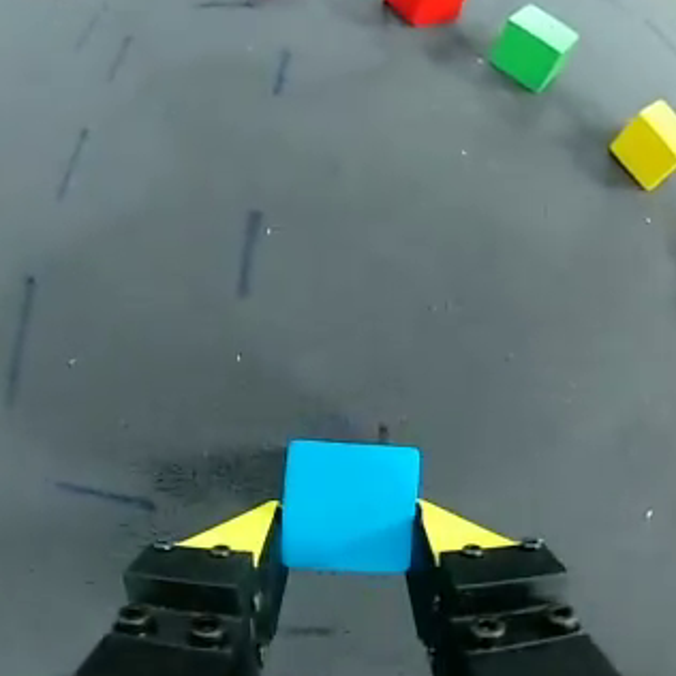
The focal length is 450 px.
<question>If the green cube at pixel [531, 50] were turned to face toward the yellow cube at pixel [655, 144], which way would it face in the image, left or right?</question>
<answer>right</answer>
<question>Would the left-right distance between the small bright blue cube at pixel [351, 497] and the yellow cube at pixel [655, 144] start shrinking if the small bright blue cube at pixel [351, 497] rolled toward the right of the picture?</question>
<answer>yes</answer>
<question>If a grasp were aimed at the exact centre of this view, on which side of the green cube at pixel [531, 50] would the gripper close, right or left?</question>
<answer>left</answer>
<question>Suppose someone stood far beyond both objects, looking straight back toward the camera. Which would be farther from them, the green cube at pixel [531, 50] or the small bright blue cube at pixel [351, 497]?</question>
<answer>the small bright blue cube</answer>
<question>If pixel rows were numbered from the bottom of the photo upward, which of the small bright blue cube at pixel [351, 497] or the yellow cube at pixel [655, 144] would sit on a higher-numbered row?</question>
<answer>the yellow cube</answer>
